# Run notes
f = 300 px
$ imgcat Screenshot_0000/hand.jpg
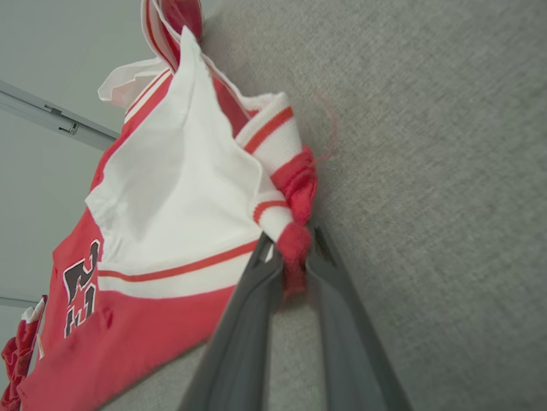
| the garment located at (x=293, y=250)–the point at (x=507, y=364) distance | 6 centimeters |
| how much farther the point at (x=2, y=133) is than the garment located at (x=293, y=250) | 61 centimeters |
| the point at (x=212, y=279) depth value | 12 centimeters |
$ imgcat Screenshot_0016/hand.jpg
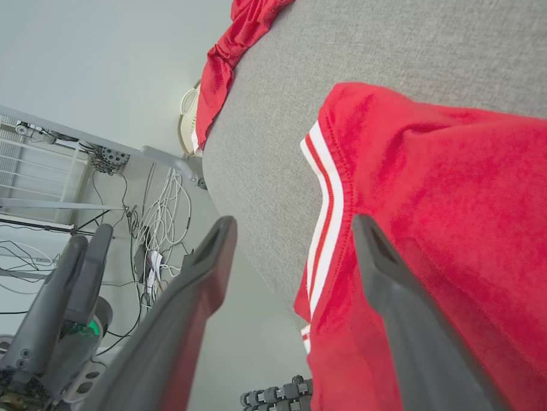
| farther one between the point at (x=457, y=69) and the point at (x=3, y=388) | the point at (x=3, y=388) |
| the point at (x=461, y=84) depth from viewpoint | 13 centimeters |
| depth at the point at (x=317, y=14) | 23 centimeters |
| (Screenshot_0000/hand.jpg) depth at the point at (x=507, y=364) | 6 centimeters |
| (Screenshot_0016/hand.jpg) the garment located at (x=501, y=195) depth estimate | 11 centimeters |
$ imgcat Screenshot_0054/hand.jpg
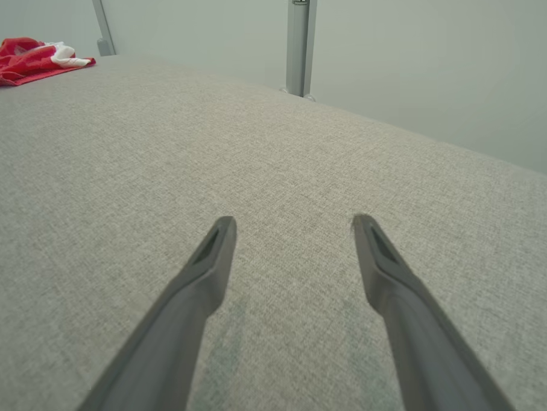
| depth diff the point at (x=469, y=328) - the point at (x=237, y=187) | -7 centimeters |
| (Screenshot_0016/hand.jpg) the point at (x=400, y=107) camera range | 13 centimeters |
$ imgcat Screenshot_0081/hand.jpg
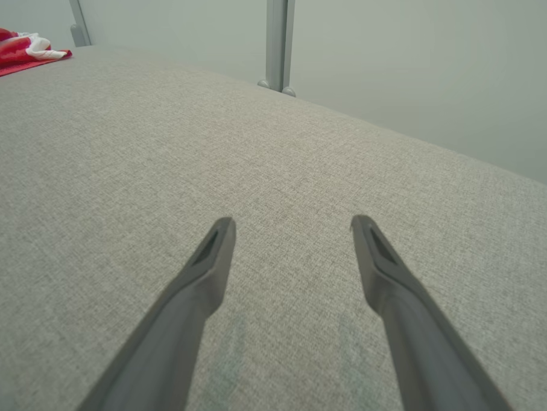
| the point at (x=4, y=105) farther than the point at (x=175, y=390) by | 22 centimeters |
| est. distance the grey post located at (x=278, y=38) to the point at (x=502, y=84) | 44 centimeters |
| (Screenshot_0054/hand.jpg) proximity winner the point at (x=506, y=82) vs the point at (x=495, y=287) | the point at (x=495, y=287) |
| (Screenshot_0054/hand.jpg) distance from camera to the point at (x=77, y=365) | 11 centimeters |
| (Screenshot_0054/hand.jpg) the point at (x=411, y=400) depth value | 6 centimeters |
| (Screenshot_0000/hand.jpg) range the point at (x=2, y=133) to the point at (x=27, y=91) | 14 centimeters |
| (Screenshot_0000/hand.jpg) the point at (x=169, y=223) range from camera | 15 centimeters |
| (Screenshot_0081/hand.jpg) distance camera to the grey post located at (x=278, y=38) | 64 centimeters |
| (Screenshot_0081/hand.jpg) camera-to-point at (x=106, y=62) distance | 40 centimeters |
